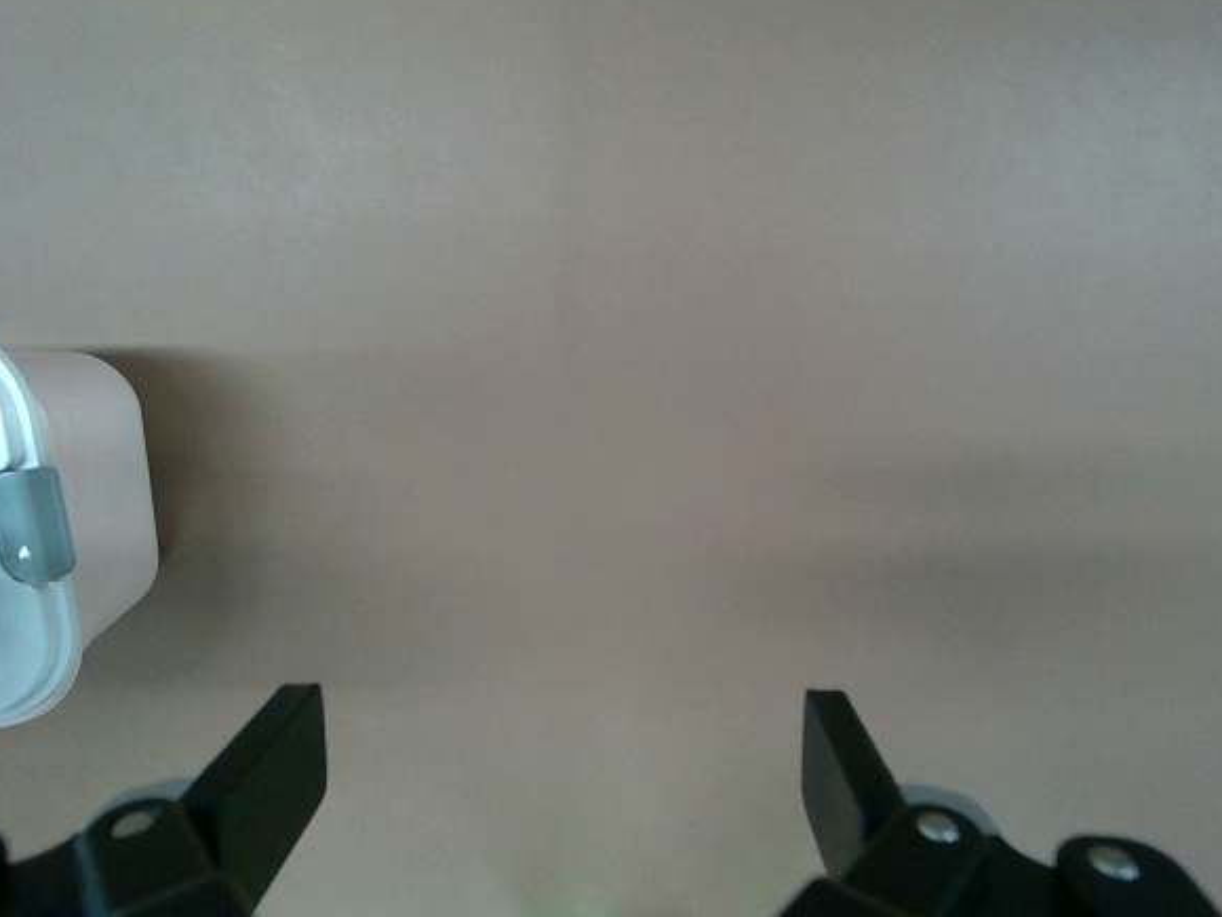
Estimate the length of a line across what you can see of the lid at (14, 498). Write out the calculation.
True span: about 20.4 cm
Opposite edges: (14, 367), (14, 722)
Span in pixels = 722 - 367 = 355 px
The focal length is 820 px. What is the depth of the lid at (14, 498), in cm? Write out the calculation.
Depth = focal length * true span / span in pixels = 820 * 20.4 / 355 = 47.1 cm
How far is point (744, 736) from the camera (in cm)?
63.3
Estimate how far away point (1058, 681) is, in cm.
62.1
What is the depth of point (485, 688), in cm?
63.0
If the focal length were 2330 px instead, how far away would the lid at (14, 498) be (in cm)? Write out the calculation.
Depth = focal length * true span / span in pixels = 2330 * 20.4 / 355 = 133.9 cm
